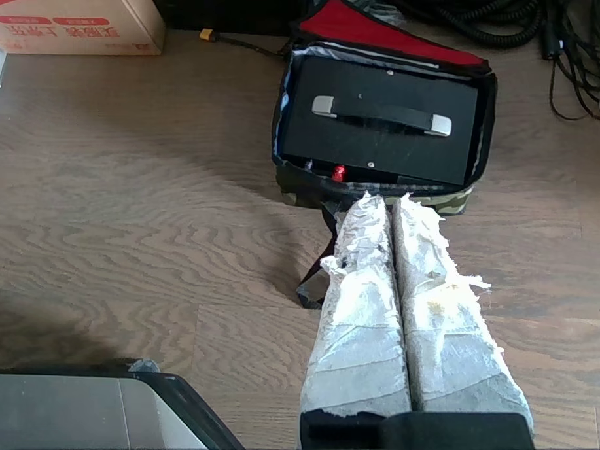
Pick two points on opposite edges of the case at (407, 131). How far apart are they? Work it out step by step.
Physical span ≈ 30.3 cm
Edges: (275, 105), (489, 148)
Span in pixels = sqrt((489 - 275)^2 + (148 - 105)^2) = 218 px
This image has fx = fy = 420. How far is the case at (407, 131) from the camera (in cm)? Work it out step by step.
Distance = focal length * physical span / span in pixels = 420 * 30.3 / 218 = 58.4 cm
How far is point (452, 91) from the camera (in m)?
0.615
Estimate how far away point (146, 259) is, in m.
0.707
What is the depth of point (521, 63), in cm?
78.5
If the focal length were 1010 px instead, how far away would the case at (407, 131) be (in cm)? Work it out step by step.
Distance = focal length * physical span / span in pixels = 1010 * 30.3 / 218 = 140.4 cm
